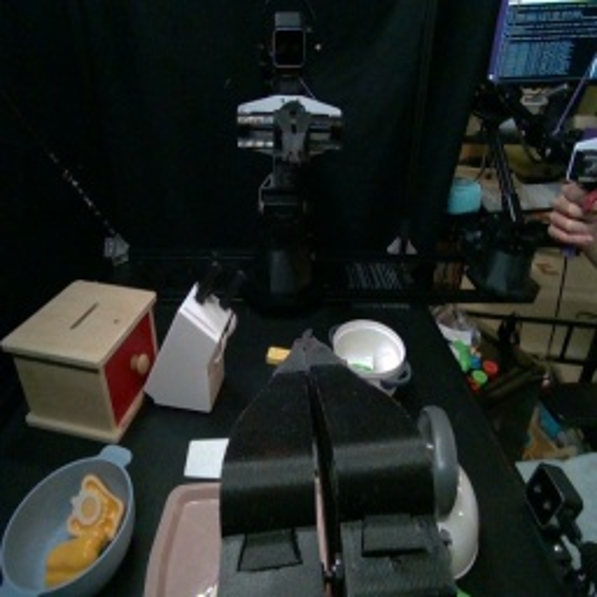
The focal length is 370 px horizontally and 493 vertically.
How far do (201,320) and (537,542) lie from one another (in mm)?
438

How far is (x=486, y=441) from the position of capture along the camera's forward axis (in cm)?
49.6

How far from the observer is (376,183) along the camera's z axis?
830mm

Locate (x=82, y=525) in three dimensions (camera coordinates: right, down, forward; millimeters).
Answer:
(-231, 179, 385)

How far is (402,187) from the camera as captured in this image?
0.84m

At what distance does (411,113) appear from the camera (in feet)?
2.55

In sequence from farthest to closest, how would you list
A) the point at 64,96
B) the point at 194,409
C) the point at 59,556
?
the point at 64,96 → the point at 194,409 → the point at 59,556

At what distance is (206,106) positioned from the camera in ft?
2.60

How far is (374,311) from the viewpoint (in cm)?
71.4

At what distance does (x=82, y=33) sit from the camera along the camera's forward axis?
719 millimetres

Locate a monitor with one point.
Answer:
(549, 40)

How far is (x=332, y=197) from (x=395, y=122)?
0.590 feet

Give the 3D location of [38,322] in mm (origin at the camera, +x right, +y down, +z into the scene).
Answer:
(-346, 21, 479)

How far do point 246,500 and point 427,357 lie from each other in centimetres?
59.4

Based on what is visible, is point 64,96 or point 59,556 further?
point 64,96

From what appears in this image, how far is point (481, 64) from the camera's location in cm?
68.1

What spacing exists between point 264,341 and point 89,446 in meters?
0.28

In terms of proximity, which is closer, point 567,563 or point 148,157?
point 567,563
